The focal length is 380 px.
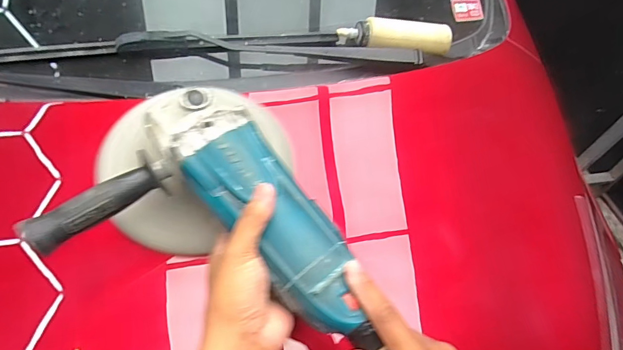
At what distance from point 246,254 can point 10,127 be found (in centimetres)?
222.7

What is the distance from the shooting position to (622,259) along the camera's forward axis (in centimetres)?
60.5

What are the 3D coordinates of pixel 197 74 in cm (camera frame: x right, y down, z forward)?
(-18.1, -15.9, 63.1)

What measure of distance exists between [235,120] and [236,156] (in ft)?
0.14

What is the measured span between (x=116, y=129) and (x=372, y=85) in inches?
14.53

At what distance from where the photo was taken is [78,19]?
0.60 metres

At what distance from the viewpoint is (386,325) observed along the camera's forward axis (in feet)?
0.94

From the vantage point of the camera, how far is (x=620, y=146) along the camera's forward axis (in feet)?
5.87

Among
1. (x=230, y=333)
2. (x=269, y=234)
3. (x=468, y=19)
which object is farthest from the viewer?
(x=468, y=19)

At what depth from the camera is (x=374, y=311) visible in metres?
0.29

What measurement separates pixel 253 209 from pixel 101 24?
0.47 meters

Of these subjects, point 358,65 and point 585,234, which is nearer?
point 585,234

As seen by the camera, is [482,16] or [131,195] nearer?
[131,195]

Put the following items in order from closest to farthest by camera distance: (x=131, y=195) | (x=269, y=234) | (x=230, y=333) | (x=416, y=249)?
(x=230, y=333)
(x=269, y=234)
(x=131, y=195)
(x=416, y=249)

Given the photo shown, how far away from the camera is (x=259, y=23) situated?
1.80 m

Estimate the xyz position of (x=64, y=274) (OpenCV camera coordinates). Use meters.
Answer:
(-0.877, 0.358, 1.378)

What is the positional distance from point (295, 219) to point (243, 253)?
0.06 m

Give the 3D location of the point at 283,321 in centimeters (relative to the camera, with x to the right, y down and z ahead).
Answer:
(-2.3, 12.5, 32.1)

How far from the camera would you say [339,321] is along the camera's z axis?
298mm

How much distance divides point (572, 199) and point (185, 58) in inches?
24.80

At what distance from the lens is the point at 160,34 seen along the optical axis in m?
0.59

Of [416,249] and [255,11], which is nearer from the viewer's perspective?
[416,249]

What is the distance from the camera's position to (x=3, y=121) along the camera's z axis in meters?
1.97
